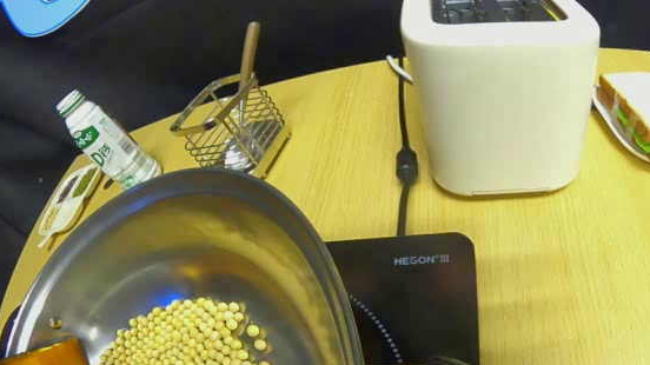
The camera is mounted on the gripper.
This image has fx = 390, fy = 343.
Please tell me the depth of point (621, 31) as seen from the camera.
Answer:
~509 millimeters
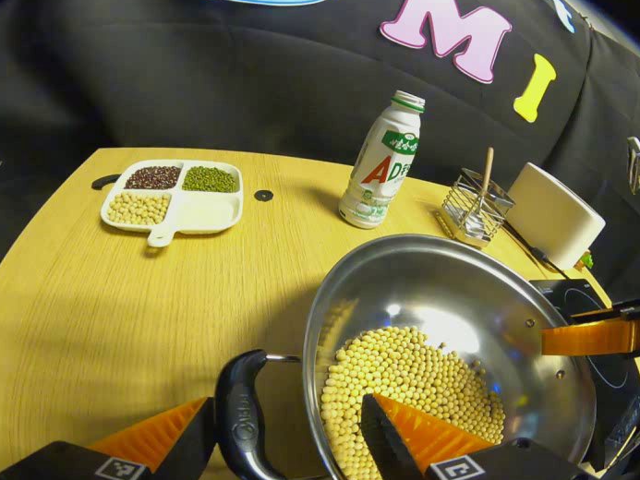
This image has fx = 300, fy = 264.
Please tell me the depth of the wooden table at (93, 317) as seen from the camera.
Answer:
~169 millimeters
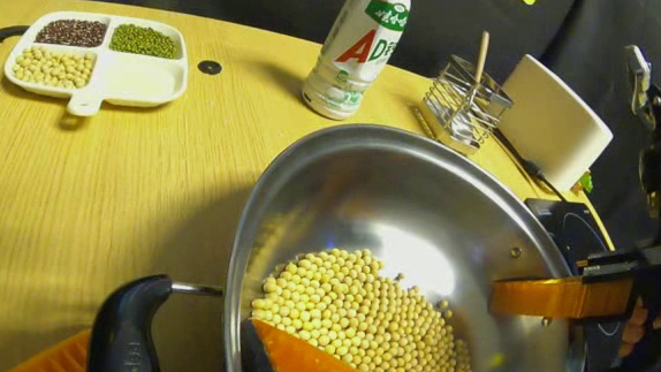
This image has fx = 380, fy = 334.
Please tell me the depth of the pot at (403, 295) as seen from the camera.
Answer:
~259 millimeters
